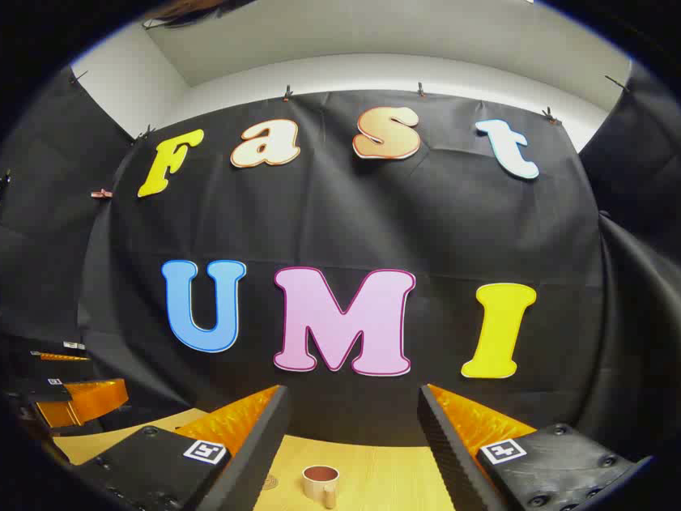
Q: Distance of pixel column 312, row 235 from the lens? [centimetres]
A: 65.5 centimetres from the camera.
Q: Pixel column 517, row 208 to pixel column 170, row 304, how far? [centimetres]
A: About 105.9 centimetres, straight-line.
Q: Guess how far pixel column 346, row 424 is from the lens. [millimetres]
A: It's about 575 millimetres away.
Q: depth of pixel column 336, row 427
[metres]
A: About 0.579 metres.
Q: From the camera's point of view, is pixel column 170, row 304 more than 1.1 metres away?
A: no
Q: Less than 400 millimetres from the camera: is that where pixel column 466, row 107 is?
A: no
